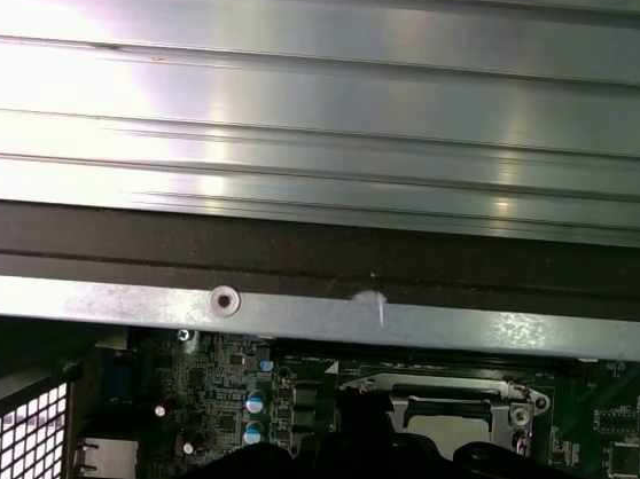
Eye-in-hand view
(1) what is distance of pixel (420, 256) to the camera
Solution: I'd say 7.1 centimeters.
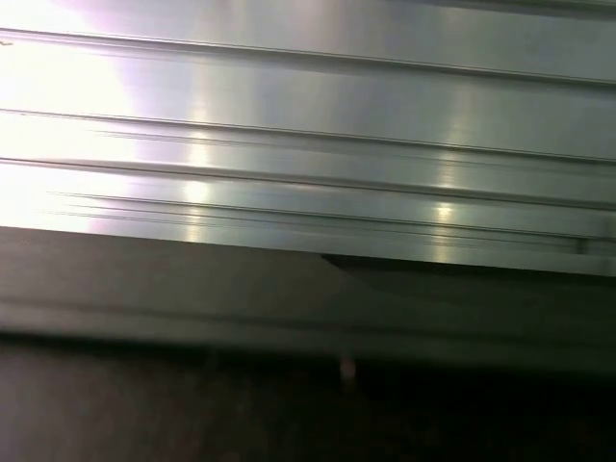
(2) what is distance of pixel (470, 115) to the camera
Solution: I'd say 20.4 centimeters.
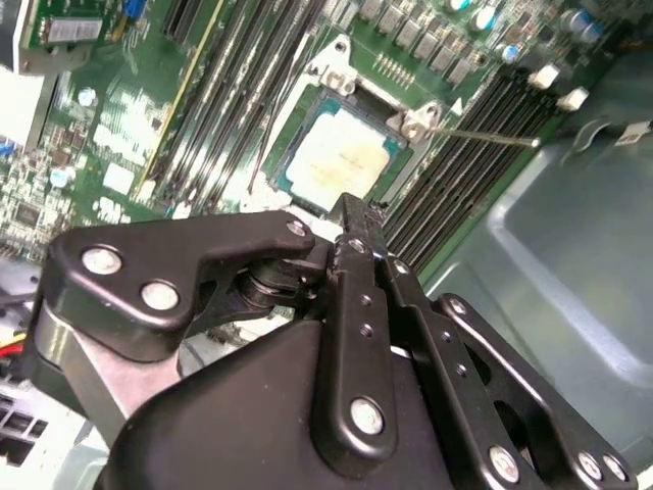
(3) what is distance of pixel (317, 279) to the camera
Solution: I'd say 11.1 centimeters.
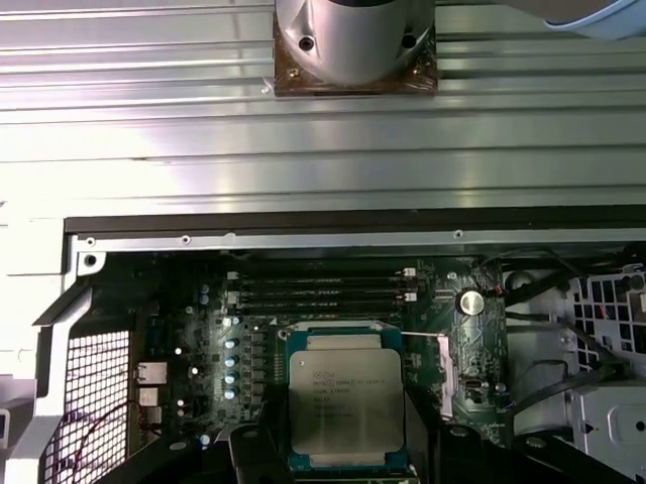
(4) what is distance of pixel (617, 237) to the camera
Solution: I'd say 19.7 centimeters.
